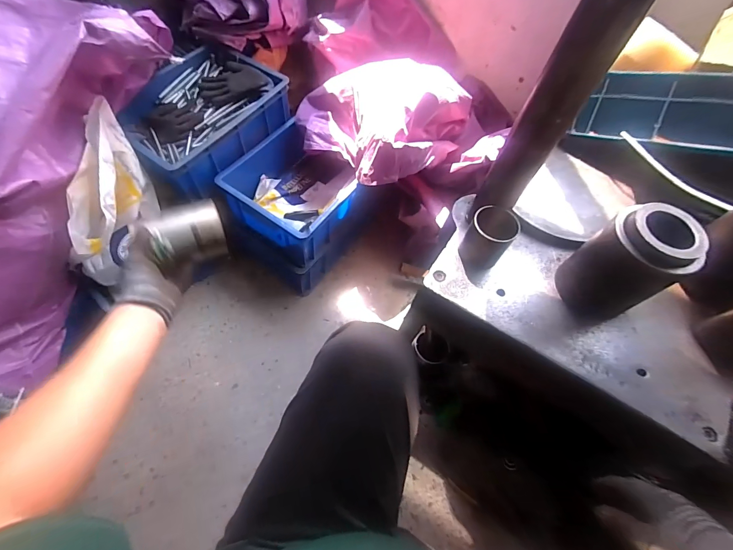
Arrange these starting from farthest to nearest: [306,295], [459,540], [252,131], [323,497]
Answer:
[306,295] > [252,131] > [459,540] > [323,497]

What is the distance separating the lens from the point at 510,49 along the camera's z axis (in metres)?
0.962

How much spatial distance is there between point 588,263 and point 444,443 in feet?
1.896

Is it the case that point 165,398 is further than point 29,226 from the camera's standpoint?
Yes

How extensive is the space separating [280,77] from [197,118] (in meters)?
0.240

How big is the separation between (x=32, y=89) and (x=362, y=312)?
830mm

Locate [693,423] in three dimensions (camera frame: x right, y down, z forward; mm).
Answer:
(452, 205, 538)

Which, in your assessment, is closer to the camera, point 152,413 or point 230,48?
point 152,413

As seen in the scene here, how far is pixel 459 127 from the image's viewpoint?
3.163ft

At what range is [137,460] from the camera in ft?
2.657

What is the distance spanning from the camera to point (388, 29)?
1042 millimetres

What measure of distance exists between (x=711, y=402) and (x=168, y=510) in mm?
1008

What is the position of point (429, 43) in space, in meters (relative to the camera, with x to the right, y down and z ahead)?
(0.179, -0.668, 1.035)

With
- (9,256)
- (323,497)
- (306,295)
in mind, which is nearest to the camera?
(323,497)

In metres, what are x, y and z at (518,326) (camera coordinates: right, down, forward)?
(0.234, 0.079, 0.581)

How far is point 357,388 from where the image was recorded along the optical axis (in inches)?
18.50

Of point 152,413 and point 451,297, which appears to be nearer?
point 451,297

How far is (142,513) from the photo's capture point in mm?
766

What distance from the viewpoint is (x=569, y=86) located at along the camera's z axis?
1.450 ft

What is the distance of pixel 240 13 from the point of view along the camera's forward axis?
0.899m

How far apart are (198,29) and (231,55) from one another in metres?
0.113

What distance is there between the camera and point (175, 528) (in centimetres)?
77.1

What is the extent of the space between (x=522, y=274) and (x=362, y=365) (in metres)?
0.330
